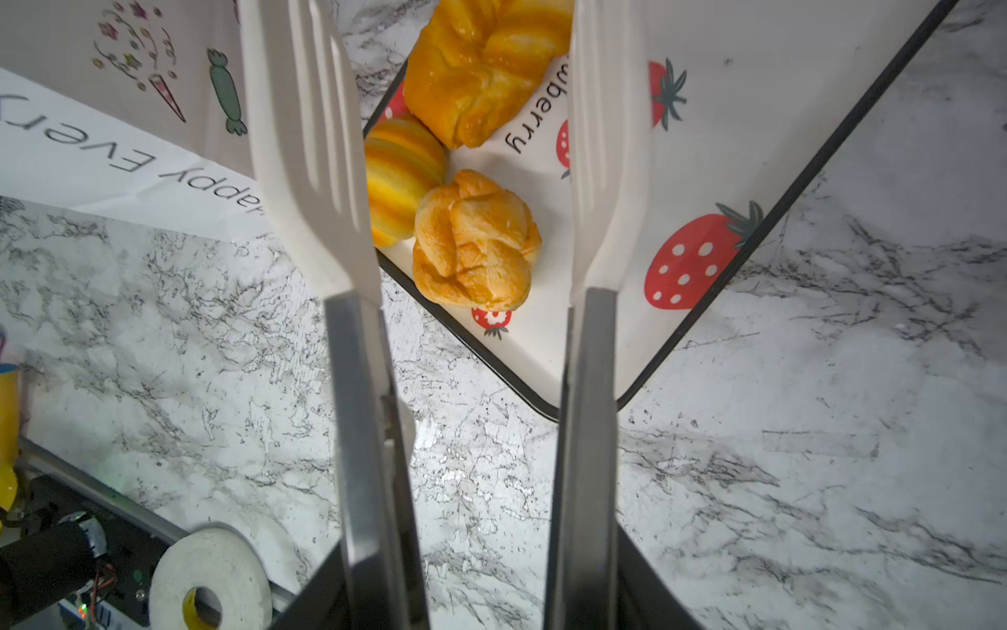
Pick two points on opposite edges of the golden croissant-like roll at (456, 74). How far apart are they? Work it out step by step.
Real span ~ 9.3 cm
Edges: (406, 74), (544, 74)
Apparent span = 544 - 406 = 138 px
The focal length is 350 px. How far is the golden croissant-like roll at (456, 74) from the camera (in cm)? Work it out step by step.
Distance = focal length * real span / apparent span = 350 * 9.3 / 138 = 23.6 cm
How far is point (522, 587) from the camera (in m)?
0.253
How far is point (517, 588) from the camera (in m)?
0.254
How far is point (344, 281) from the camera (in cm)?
6.7
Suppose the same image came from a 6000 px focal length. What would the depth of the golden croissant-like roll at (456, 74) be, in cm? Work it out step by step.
Distance = focal length * real span / apparent span = 6000 * 9.3 / 138 = 404.3 cm
